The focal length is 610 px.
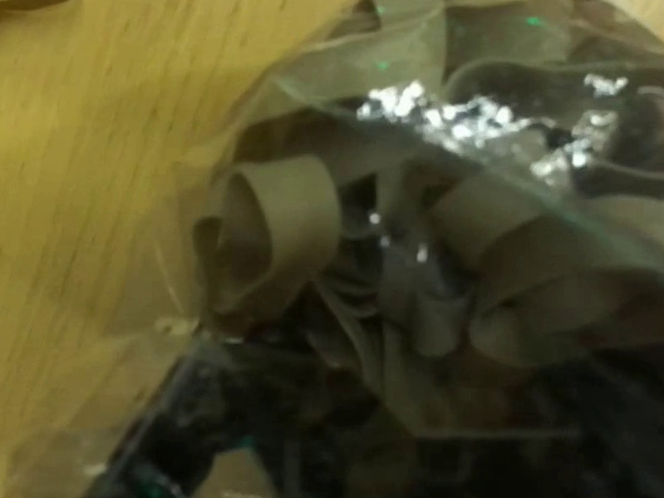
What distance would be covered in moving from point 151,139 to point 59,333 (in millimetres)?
97

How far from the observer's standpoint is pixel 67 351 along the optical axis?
269mm

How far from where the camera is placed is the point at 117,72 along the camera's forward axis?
233 mm

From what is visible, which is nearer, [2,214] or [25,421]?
[2,214]

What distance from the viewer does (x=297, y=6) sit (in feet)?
0.753

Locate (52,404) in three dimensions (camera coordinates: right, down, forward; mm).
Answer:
(-128, 71, 276)

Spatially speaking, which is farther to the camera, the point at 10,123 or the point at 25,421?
the point at 25,421

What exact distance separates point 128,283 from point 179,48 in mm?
101

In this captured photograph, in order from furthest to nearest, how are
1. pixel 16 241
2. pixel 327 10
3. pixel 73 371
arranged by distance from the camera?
pixel 73 371 → pixel 16 241 → pixel 327 10

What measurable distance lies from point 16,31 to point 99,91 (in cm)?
3.7

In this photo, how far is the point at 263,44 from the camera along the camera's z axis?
0.233m

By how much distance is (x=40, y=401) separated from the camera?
0.904ft

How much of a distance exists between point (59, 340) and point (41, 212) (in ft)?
0.192

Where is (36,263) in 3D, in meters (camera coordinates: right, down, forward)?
(-0.126, 0.006, 0.255)

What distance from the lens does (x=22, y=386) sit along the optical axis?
0.273m

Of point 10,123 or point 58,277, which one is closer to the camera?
point 10,123

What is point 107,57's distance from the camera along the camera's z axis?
231 mm

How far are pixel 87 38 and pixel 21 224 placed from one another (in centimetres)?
8.2

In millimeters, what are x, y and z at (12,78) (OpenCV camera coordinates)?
(-124, -66, 231)

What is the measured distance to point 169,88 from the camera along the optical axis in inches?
9.29

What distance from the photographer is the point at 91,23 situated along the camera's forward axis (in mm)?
227

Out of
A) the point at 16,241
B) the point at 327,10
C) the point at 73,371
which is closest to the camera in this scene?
the point at 327,10

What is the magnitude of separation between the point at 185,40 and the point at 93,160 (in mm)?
61
